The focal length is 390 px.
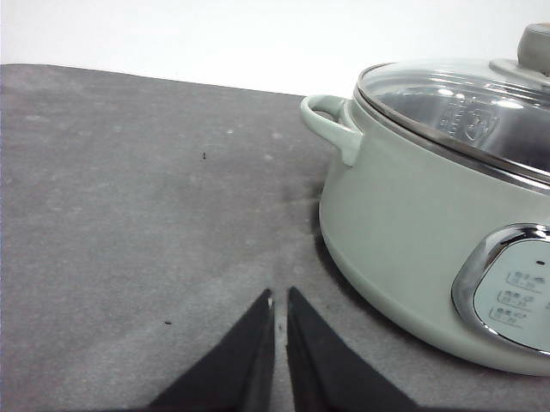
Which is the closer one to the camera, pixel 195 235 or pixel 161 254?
pixel 161 254

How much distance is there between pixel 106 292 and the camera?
0.267 meters

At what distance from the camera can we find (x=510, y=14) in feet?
2.280

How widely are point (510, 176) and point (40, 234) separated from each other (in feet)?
1.061

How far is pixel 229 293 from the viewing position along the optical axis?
0.927 ft

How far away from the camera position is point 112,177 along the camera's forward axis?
392mm

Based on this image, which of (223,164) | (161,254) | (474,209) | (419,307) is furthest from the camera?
(223,164)

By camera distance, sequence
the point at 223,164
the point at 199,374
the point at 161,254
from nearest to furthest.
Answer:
the point at 199,374, the point at 161,254, the point at 223,164

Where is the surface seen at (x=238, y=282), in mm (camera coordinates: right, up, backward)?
(-36, -58, -293)

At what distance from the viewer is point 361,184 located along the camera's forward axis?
25.3 centimetres

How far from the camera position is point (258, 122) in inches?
22.84

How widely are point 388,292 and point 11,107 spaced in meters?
0.513

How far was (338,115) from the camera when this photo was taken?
0.307 metres

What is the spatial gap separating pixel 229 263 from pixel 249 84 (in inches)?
19.21

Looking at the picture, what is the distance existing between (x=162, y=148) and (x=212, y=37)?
0.298 m

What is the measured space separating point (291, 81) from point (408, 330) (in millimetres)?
562

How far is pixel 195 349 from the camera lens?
0.785 ft

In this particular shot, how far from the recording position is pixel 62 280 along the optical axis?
0.271 metres

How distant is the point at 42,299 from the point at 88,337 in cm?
4.8

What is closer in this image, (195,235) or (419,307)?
(419,307)

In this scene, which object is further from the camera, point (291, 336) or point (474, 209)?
point (474, 209)

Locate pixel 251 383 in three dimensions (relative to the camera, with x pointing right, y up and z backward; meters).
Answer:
(-0.007, -0.036, -0.078)

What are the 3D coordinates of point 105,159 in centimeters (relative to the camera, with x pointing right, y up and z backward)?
(-19.4, 5.0, -42.1)
